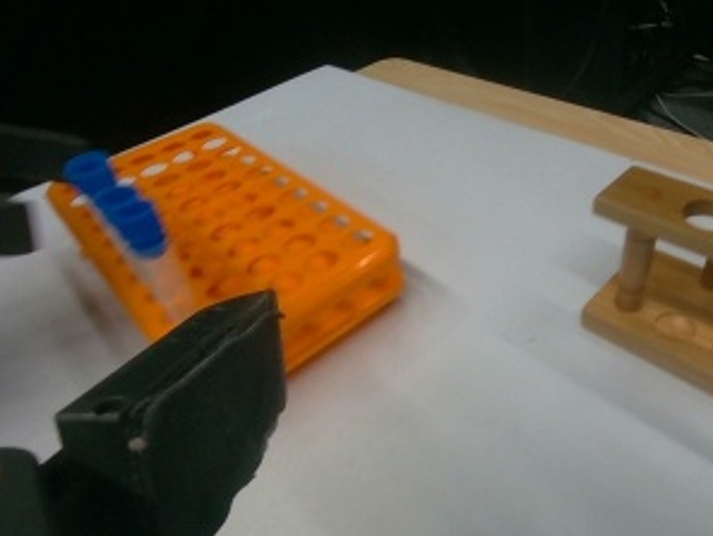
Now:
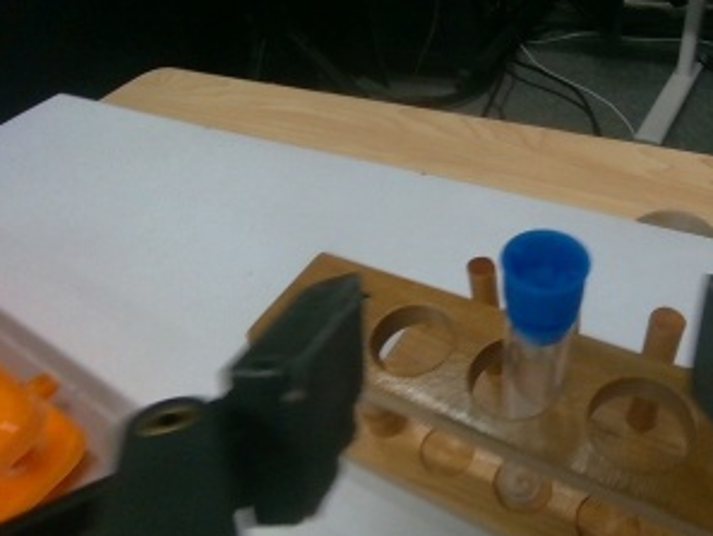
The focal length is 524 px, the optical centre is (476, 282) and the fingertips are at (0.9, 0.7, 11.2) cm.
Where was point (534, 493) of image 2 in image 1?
out of view
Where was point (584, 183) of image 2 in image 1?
out of view
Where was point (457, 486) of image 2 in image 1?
[685, 348]
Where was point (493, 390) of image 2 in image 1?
out of view
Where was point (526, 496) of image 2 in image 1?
out of view
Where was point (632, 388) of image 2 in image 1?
out of view
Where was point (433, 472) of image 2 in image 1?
[665, 338]
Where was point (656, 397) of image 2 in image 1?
out of view
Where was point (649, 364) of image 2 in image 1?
out of view
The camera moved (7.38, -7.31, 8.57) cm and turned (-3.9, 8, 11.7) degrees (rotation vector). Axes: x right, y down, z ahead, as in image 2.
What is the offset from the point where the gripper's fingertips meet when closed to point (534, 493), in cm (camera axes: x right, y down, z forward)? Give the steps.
Same point in image 1: out of view, so can't triangulate
Estimated depth ≈ 17.5 cm
Right of the camera = (x − centre x) × depth / focal length = (534 − 476) × 17.5 / 524 = 1.9 cm
Down from the camera = (y − centre y) × depth / focal length = (493 − 282) × 17.5 / 524 = 7.0 cm
Offset = (right, down, depth) − fingertips = (1.9, 7.0, 17.5) − (0.9, 0.7, 11.2) = (1.0, 6.3, 6.3) cm
If I closed now, would that point be between the fingertips? no
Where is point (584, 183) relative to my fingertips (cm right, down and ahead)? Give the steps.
Same point in image 1: out of view, so can't triangulate
Estimated depth ≈ 33.5 cm
Right of the camera = (x − centre x) × depth / focal length = (584 − 476) × 33.5 / 524 = 6.9 cm
Down from the camera = (y − centre y) × depth / focal length = (183 − 282) × 33.5 / 524 = -6.3 cm
Offset = (right, down, depth) − fingertips = (6.9, -6.3, 33.5) − (0.9, 0.7, 11.2) = (6.0, -7.0, 22.3) cm
If I closed now, would that point be between the fingertips? no
